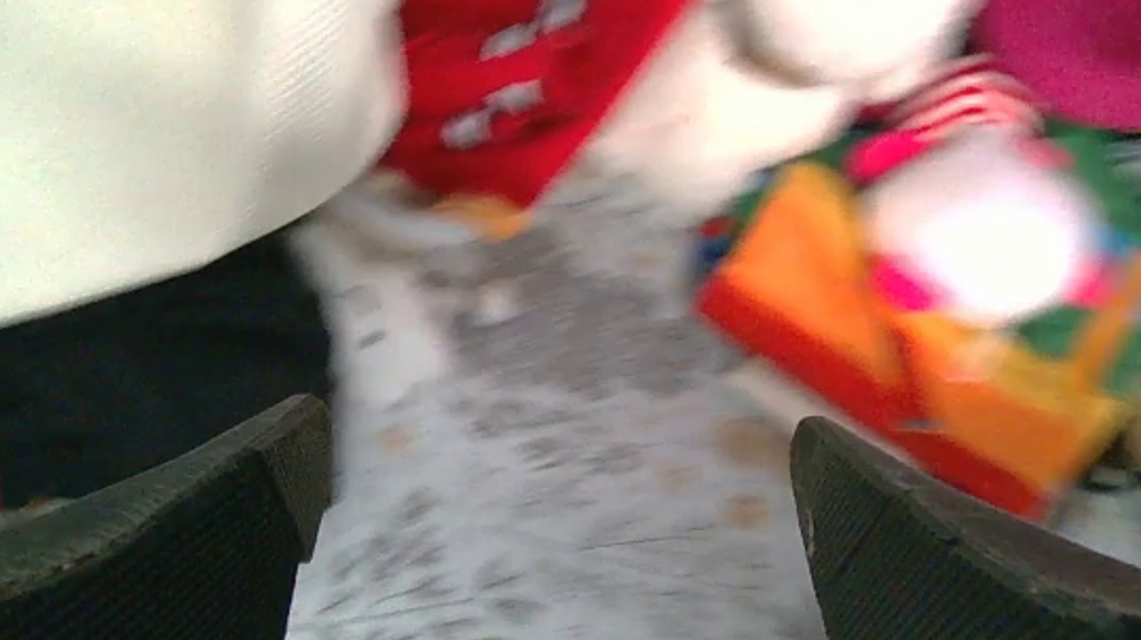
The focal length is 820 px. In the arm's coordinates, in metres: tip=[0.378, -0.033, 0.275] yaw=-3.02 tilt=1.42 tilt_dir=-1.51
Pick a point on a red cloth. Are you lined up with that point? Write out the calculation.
Red cloth: at (514, 79)
Where the gripper would land if lowered vertically: (341, 633)
Gap right in the image ≈ 0.007 m
Gap up in the image ≈ 0.166 m
Image right, in the arm's axes = (cos(yaw), sin(yaw)) = (cos(-3.02), sin(-3.02)) = (-0.993, -0.121)
Image up, in the arm's axes = (-sin(yaw), cos(yaw)) = (0.121, -0.993)
Move = gap right · image right + gap up · image up = 0.007 · (-0.993, -0.121) + 0.166 · (0.121, -0.993) = (0.013, -0.166) m
New position = tip + move = (0.378, -0.033) + (0.013, -0.166) = (0.391, -0.199) m
Distance to move = √(0.013² + (-0.166)²) = 0.167 m
Lined up (within 0.02 m)? 0.167 ≥ 0.02, so no
